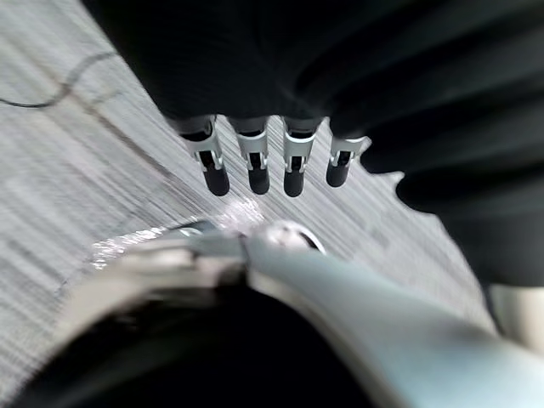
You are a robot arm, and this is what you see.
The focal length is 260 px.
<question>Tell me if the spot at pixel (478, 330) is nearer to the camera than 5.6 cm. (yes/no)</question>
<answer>no</answer>
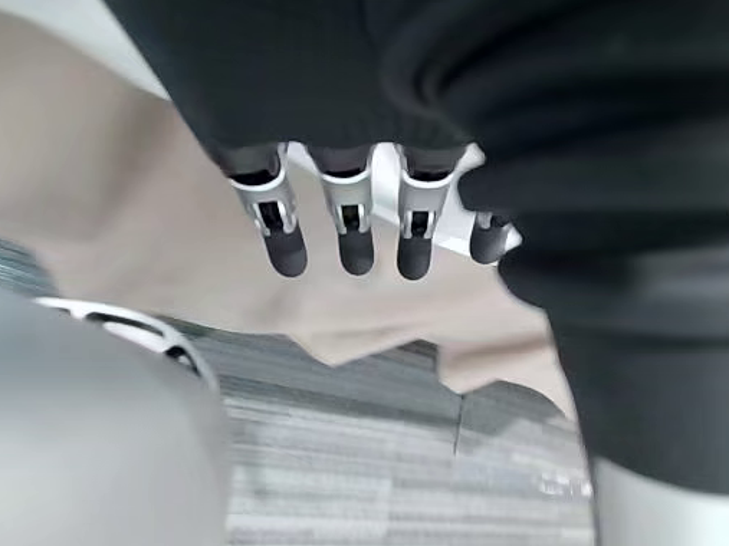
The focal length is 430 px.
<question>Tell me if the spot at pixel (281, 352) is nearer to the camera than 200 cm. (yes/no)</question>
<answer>yes</answer>
